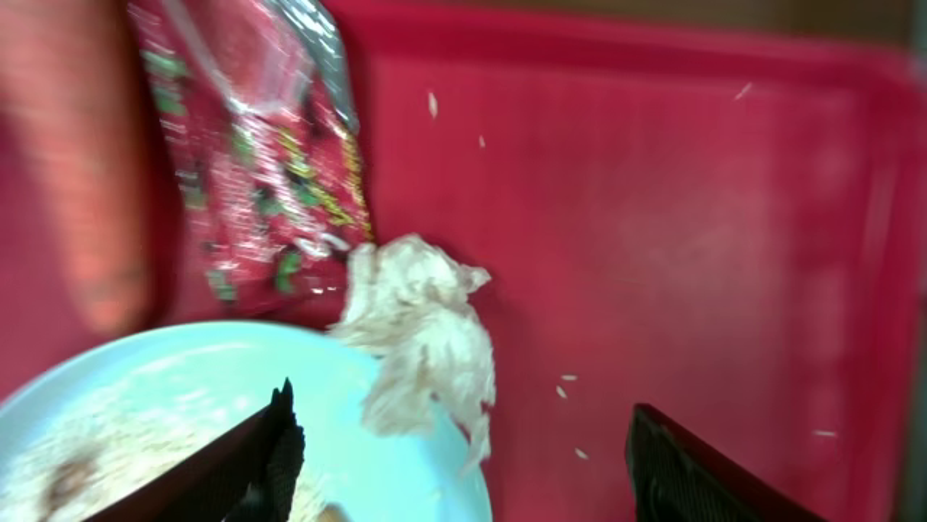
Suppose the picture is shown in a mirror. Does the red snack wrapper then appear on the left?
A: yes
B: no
B
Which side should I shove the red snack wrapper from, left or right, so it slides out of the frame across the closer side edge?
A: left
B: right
B
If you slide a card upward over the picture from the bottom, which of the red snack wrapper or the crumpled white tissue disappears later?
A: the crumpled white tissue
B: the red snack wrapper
B
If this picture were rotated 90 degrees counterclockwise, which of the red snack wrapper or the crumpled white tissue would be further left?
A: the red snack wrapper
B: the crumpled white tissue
A
